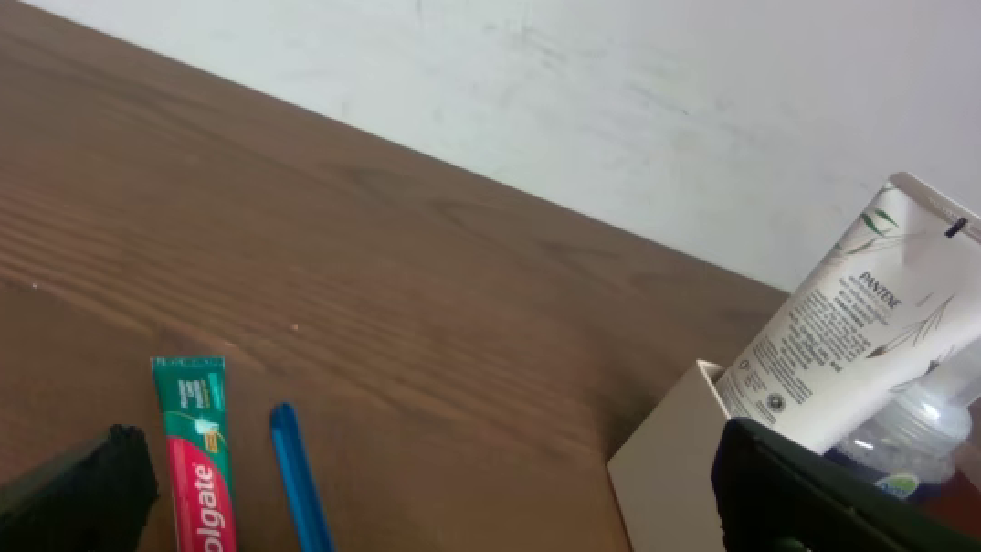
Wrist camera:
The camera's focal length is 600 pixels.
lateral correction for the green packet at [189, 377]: left 11 cm
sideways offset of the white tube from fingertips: right 19 cm
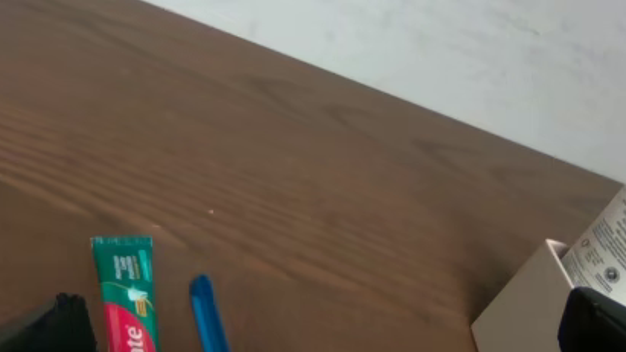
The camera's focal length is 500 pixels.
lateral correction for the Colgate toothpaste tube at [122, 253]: left 11 cm
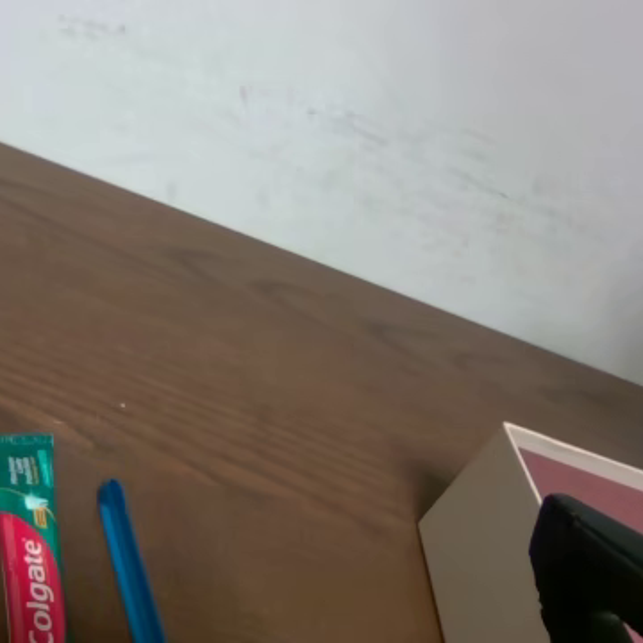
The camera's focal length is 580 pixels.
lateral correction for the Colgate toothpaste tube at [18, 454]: left 11 cm
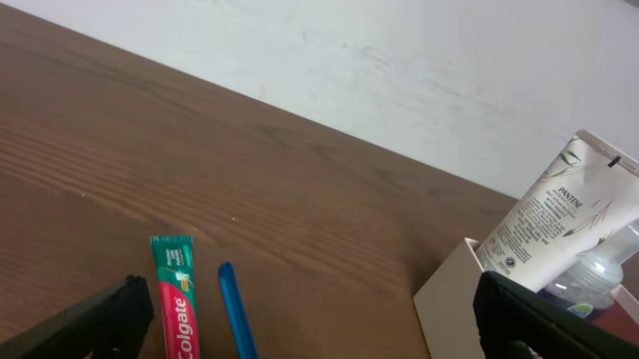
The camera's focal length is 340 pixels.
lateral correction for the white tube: right 19 cm
